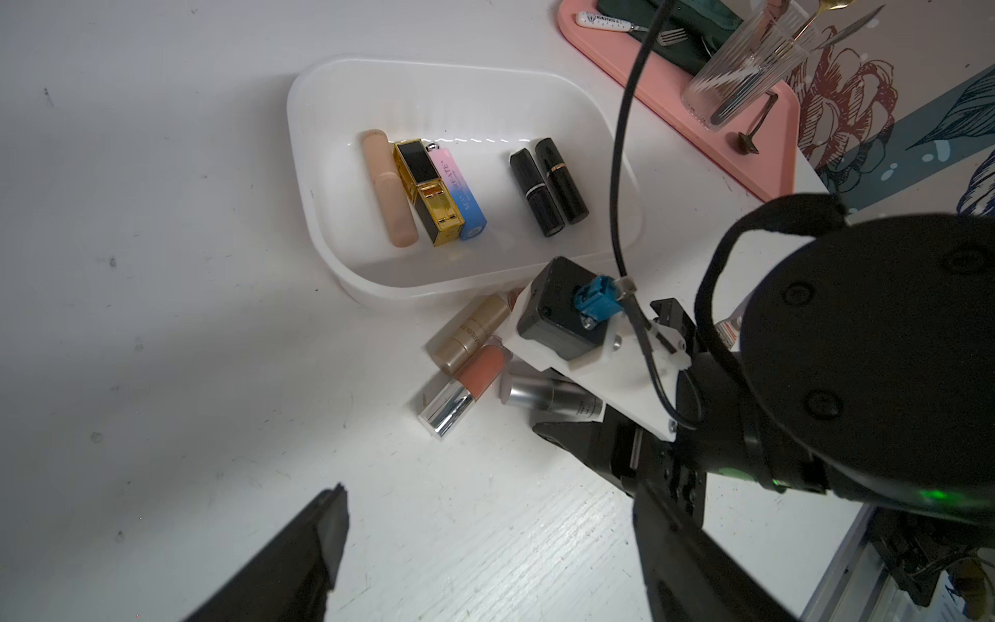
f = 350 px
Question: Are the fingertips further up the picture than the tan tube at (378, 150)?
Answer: No.

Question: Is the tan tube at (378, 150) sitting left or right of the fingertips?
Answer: Measured against the claw, the tan tube at (378, 150) lies left.

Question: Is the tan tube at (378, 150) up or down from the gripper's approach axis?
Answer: In the tool frame, pointing straight at the tan tube at (378, 150) requires the gripper to move up.

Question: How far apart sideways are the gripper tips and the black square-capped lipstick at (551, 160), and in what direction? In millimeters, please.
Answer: The horizontal offset in the image from the tool tip to the black square-capped lipstick at (551, 160) is 56 millimeters to the right.

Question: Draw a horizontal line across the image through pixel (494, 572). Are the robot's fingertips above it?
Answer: Yes.

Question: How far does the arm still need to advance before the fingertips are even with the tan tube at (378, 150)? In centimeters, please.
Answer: Ignoring sideways offset, the tan tube at (378, 150) is ahead of the fingertips along the approach axis by 22.6 centimeters.

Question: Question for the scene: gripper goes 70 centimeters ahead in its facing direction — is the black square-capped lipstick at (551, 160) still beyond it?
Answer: No.

